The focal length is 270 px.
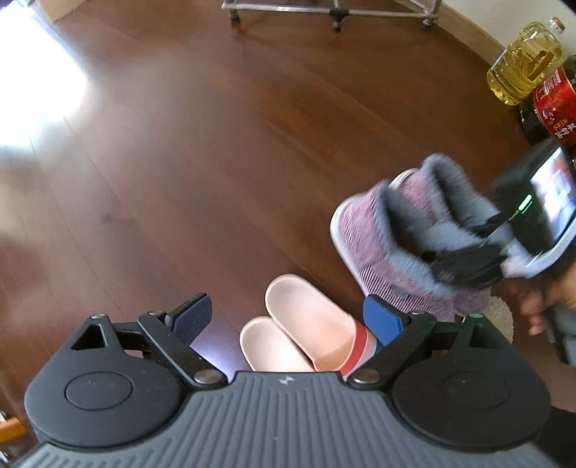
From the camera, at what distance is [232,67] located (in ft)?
1.506

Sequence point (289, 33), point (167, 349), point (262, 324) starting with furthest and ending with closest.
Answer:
point (289, 33), point (262, 324), point (167, 349)

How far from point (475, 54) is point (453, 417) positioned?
0.765 m

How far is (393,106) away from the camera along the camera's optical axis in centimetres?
43.1

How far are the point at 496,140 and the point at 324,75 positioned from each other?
38.2 centimetres

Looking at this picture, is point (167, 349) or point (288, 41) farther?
point (288, 41)

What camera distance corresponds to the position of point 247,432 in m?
0.042

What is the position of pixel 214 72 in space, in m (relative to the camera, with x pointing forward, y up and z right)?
(0.461, 0.343, -0.162)

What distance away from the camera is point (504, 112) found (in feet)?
1.375

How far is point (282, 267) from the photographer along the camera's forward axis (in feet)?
1.306

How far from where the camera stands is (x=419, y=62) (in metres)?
0.445

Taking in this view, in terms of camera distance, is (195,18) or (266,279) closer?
(266,279)

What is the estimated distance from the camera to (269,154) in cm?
42.4

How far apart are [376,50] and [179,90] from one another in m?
0.425

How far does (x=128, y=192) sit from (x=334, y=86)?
0.434m

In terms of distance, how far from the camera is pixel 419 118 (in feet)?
1.396

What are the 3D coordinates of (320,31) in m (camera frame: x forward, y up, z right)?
(0.465, 0.461, 0.062)

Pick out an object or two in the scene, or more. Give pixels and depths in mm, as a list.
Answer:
- wood floor (216,144): 433 mm
